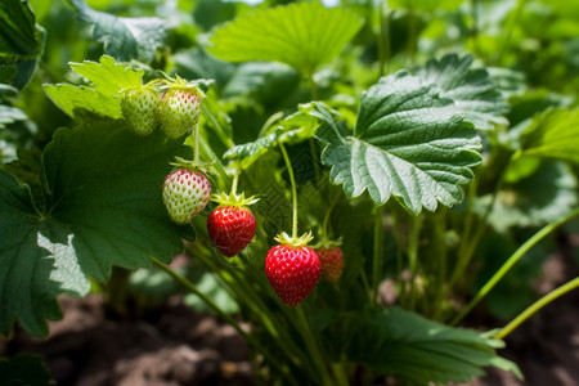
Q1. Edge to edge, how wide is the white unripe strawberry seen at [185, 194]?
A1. Maybe 2.3 centimetres.

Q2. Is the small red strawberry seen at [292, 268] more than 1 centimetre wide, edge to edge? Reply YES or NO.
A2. YES

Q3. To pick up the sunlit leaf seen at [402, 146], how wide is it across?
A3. Approximately 7.4 centimetres.

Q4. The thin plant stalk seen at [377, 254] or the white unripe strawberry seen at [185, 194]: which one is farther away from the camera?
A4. The thin plant stalk is the farther one.

